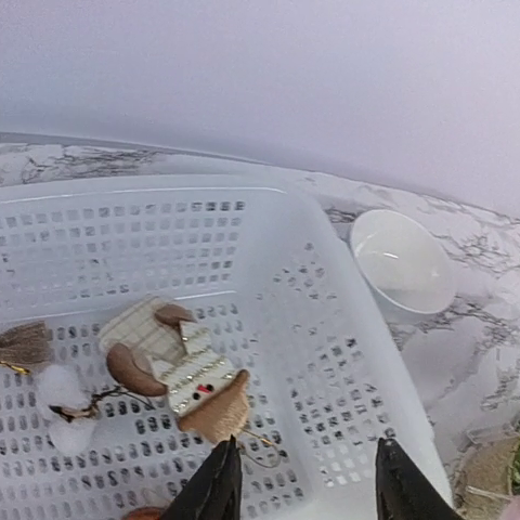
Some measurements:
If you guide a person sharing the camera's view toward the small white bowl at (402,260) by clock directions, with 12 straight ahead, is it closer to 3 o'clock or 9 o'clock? 3 o'clock.
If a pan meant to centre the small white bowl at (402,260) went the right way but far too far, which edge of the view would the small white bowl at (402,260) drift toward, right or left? Left.
